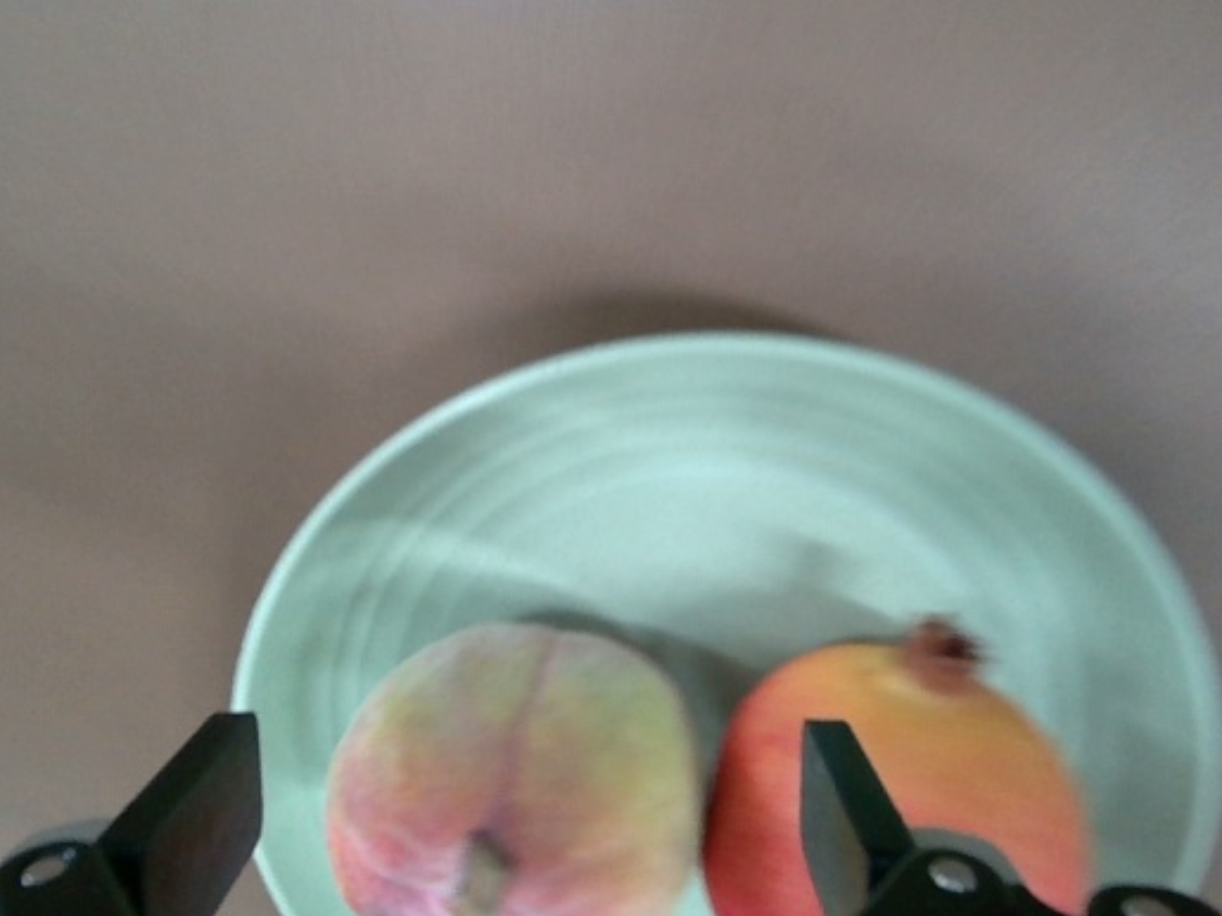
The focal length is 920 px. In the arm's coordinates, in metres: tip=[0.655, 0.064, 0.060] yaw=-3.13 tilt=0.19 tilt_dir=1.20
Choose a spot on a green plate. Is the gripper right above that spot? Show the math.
Green plate: at (784, 449)
Where the gripper would land: (545, 702)
Offset right in the picture ≈ 0.049 m
Offset up in the picture ≈ 0.036 m
Picture right, in the arm's axes = (cos(yaw), sin(yaw)) = (cos(-3.13), sin(-3.13)) = (-1.000, -0.012)
Picture up, in the arm's axes = (-sin(yaw), cos(yaw)) = (0.012, -1.000)
Move = offset right × picture right + offset up × picture up = 0.049 × (-1.000, -0.012) + 0.036 × (0.012, -1.000) = (-0.049, -0.037) m
New position = tip + move = (0.655, 0.064) + (-0.049, -0.037) = (0.606, 0.027) m
Distance to move = √((-0.049)² + (-0.037)²) = 0.061 m
Lined up (within 0.02 m)? 0.061 ≥ 0.02, so no
